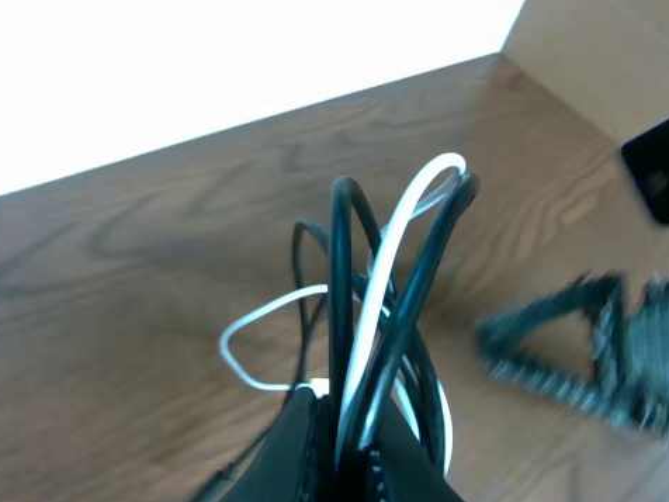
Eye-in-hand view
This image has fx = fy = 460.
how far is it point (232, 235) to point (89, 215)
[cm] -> 14.5
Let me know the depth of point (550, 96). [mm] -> 825
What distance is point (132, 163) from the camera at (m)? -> 0.522
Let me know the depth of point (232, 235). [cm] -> 49.3
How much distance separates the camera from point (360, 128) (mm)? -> 648
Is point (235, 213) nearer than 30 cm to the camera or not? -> Nope.
